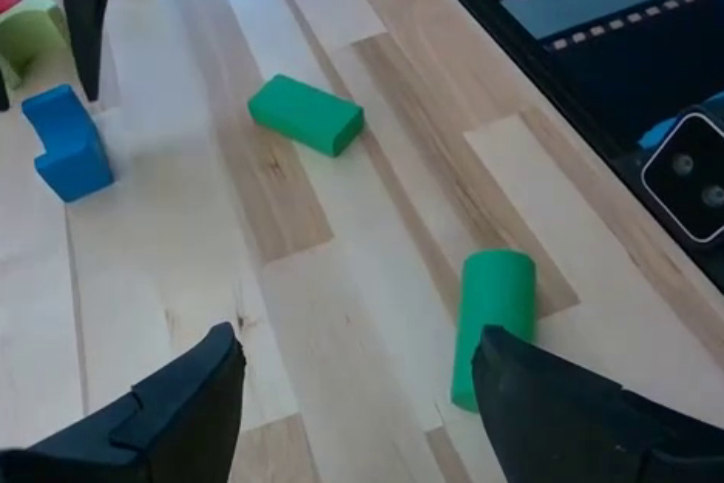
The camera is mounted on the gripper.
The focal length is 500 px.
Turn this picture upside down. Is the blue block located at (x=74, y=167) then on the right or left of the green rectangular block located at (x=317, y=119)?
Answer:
right
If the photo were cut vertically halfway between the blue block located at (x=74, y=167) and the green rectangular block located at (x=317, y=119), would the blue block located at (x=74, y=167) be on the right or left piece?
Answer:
left
